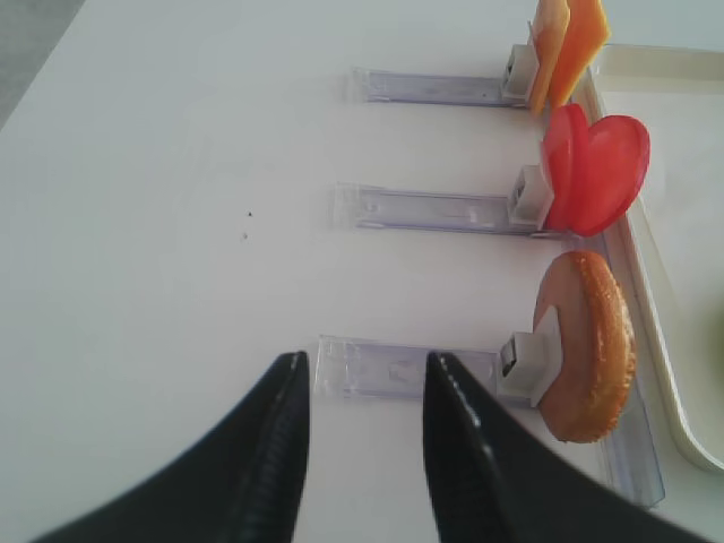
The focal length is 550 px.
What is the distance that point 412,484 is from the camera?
29.4cm

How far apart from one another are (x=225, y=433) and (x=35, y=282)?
0.343 m

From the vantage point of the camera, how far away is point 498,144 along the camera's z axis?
0.441 meters

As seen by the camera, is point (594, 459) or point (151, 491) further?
point (594, 459)

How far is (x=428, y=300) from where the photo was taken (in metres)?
0.359

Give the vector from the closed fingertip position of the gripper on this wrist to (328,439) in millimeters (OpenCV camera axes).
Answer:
(-20, 79, 186)

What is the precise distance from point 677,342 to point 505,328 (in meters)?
0.104

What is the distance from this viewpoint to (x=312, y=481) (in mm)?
294

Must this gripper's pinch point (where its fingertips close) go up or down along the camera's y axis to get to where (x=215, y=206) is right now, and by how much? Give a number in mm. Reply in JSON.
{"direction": "up", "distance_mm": 57}

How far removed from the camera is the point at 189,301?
35.7 centimetres

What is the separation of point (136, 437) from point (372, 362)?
0.138 metres

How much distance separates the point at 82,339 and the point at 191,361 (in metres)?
0.071

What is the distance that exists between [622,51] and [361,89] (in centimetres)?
22.7

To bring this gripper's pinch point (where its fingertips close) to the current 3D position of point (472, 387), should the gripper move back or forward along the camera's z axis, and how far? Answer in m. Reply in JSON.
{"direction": "back", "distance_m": 0.022}

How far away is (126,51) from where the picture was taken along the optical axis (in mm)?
510

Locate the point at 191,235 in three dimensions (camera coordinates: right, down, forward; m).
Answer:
(-0.120, -0.007, 0.388)

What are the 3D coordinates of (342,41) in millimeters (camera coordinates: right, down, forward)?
(-20, -192, 520)

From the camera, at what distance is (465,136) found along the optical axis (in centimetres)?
44.7

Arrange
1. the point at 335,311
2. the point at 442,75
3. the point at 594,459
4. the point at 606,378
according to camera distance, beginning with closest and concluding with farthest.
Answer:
the point at 606,378 < the point at 594,459 < the point at 335,311 < the point at 442,75

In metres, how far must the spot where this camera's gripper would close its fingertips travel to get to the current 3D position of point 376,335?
0.225

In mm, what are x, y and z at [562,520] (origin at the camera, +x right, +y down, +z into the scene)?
(22, 30, 61)

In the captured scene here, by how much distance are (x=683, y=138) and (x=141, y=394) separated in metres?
0.434

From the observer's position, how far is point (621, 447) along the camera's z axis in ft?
1.006

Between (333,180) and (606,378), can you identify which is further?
(333,180)

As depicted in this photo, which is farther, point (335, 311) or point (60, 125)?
point (60, 125)

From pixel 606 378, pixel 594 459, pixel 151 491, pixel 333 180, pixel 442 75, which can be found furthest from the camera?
pixel 442 75

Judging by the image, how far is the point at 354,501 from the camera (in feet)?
0.949
